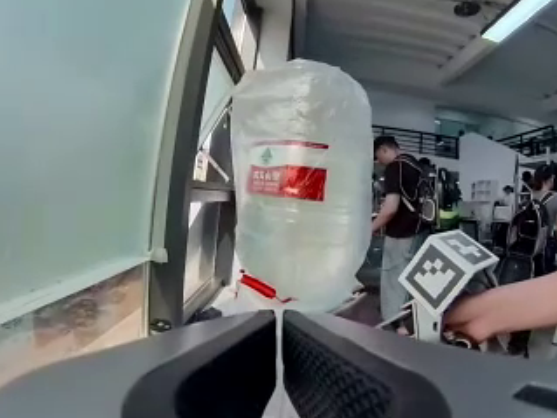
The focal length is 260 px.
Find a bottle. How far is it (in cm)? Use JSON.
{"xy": [299, 175], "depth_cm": 44.8}
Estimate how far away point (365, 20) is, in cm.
235.4
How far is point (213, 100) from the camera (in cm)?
167.3
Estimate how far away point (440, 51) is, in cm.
260.2
